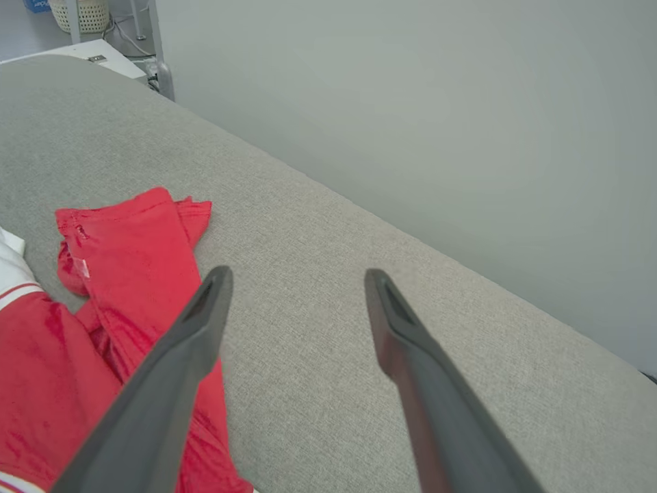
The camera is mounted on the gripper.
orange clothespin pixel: not visible
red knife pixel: no red knife in view
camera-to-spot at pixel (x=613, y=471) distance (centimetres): 32.0
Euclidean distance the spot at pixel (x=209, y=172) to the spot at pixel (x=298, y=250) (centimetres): 15.7
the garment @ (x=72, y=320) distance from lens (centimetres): 23.5
